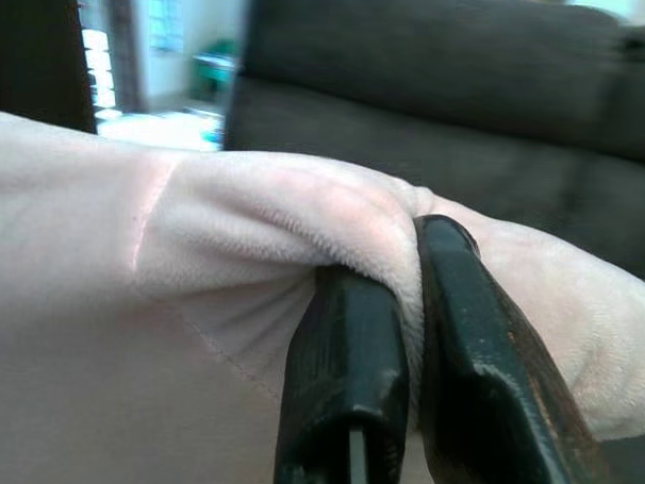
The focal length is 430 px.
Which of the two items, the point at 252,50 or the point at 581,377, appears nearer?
the point at 581,377

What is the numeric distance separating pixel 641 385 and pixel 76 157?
0.435 feet

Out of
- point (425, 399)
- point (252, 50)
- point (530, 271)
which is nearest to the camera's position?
point (425, 399)

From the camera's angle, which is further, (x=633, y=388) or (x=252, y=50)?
(x=252, y=50)

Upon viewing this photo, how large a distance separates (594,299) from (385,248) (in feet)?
0.15

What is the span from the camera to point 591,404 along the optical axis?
8.0cm

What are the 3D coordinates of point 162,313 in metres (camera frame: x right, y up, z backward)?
(-0.034, -0.015, -0.090)

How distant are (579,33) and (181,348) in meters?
0.90

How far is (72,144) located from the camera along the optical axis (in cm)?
10.8

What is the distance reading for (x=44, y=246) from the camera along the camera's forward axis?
0.322 ft

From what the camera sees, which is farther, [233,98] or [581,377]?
[233,98]

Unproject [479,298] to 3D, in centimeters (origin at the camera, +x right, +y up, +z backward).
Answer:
(2.3, -0.8, -6.3)

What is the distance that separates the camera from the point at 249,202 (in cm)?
7.5

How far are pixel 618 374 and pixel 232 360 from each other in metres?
0.07

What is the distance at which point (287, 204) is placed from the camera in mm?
71

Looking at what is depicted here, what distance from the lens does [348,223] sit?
6.8cm

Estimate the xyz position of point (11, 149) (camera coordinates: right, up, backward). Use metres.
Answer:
(-0.081, 0.024, -0.109)

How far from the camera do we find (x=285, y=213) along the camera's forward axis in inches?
2.78

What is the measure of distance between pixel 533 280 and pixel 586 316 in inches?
0.45

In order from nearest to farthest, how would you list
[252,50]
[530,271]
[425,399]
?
1. [425,399]
2. [530,271]
3. [252,50]

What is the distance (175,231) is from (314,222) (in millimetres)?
30

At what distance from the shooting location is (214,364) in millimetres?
94

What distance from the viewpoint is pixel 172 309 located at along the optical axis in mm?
89
